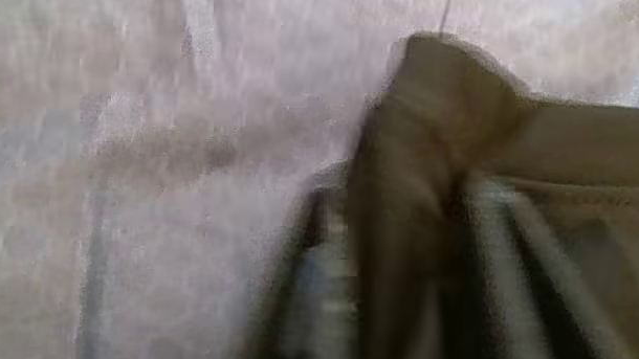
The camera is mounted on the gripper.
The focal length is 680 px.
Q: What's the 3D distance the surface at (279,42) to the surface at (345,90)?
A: Roughly 18 mm.
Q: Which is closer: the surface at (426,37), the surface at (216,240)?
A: The surface at (216,240).
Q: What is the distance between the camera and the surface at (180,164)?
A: Roughly 136 mm.
